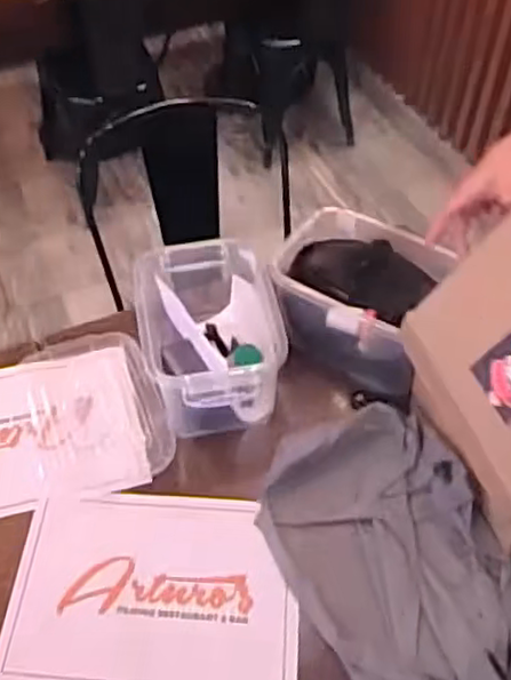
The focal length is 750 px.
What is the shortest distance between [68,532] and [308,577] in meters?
0.30

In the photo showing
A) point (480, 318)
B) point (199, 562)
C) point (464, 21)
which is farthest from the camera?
point (464, 21)

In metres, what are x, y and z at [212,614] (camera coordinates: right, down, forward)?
(-0.052, 0.323, 0.905)

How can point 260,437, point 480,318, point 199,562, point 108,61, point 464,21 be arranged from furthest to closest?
point 464,21 → point 108,61 → point 260,437 → point 199,562 → point 480,318

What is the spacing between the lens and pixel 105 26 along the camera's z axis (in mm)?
1852

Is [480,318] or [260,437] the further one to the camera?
[260,437]

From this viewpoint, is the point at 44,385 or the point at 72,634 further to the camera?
the point at 44,385

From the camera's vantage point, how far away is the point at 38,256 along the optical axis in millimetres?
2073

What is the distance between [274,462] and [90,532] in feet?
0.84

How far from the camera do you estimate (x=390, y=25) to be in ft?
7.65

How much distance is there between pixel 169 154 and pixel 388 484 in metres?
0.79

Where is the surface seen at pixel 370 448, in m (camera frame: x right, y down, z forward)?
(0.151, 0.142, 1.004)

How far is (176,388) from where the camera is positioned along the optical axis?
967 millimetres

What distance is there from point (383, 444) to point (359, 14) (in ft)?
5.92

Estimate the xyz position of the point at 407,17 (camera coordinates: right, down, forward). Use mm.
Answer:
(463, -983, 2280)

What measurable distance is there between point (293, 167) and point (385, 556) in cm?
161.2

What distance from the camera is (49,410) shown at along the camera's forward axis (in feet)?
3.48

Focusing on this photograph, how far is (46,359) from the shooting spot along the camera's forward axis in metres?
1.11

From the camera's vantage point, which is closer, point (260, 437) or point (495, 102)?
point (260, 437)

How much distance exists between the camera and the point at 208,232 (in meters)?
1.52

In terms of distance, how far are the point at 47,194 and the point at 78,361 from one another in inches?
50.45

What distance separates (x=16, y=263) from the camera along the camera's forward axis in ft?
6.67

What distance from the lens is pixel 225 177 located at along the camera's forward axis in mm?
2289
